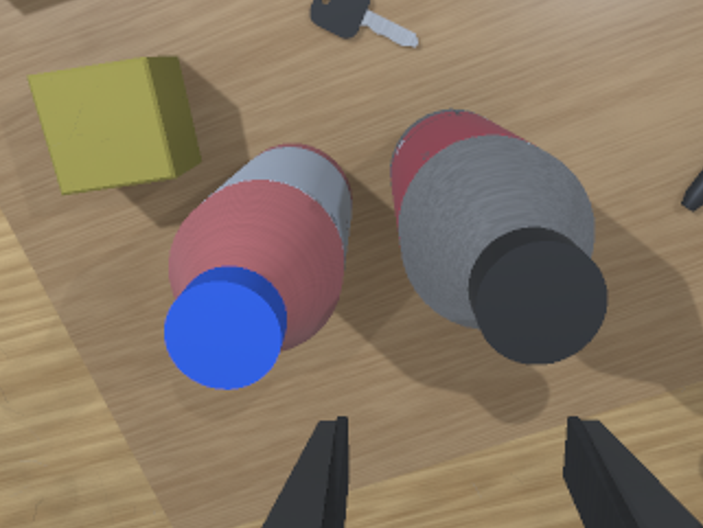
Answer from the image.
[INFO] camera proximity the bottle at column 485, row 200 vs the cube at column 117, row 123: the bottle
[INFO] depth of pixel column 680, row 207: 0.33 meters
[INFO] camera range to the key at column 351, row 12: 0.31 meters
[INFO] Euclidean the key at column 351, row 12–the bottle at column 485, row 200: 0.17 meters
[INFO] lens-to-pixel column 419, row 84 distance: 0.32 meters
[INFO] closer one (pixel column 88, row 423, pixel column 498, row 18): pixel column 498, row 18
